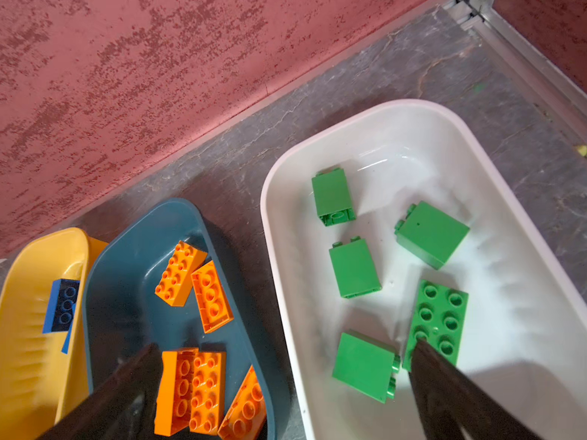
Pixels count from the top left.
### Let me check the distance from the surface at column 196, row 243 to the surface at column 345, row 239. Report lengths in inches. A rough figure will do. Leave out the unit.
7

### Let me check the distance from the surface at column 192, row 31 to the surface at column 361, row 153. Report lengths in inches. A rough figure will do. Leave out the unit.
9

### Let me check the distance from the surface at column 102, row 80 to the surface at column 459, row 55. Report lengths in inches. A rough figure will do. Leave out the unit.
15

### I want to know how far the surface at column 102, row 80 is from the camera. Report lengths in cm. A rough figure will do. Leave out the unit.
28

